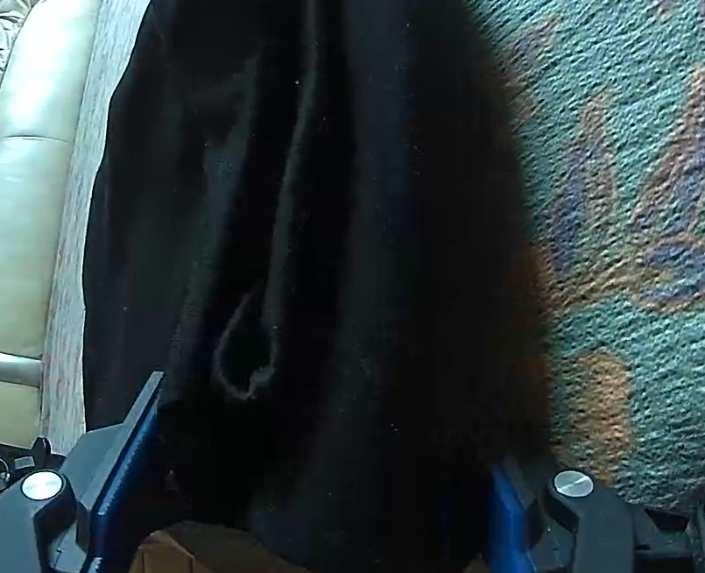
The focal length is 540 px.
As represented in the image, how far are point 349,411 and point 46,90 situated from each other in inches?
60.39

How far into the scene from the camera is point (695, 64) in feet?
0.249

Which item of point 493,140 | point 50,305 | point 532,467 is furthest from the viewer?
point 50,305

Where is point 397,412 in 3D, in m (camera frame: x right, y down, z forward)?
(0.008, 0.023, 0.094)

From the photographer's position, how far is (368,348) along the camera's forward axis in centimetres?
9.7

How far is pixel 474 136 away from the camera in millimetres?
125

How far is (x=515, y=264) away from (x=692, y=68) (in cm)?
5.6

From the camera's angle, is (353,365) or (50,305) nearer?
(353,365)

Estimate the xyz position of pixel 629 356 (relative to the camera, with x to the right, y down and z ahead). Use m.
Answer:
(0.051, 0.013, 0.089)

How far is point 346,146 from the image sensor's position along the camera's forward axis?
109 millimetres

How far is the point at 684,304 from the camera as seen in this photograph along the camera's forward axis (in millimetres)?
80

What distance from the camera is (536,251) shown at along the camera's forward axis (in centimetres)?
10.8

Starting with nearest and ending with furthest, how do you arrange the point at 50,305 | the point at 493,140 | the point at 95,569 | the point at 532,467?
the point at 95,569 < the point at 532,467 < the point at 493,140 < the point at 50,305

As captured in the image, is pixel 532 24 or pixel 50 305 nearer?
pixel 532 24

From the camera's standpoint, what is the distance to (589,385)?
0.312ft

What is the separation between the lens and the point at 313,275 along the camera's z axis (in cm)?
10.5

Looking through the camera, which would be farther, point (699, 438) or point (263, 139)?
point (263, 139)

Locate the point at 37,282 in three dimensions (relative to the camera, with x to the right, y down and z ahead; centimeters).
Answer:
(-76.4, 0.2, 114.7)

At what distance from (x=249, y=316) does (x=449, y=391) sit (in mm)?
43

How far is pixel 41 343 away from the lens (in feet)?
3.696

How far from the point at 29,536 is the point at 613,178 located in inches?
4.57

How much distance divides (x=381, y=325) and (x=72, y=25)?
166.8 centimetres

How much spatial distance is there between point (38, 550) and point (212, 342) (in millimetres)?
57
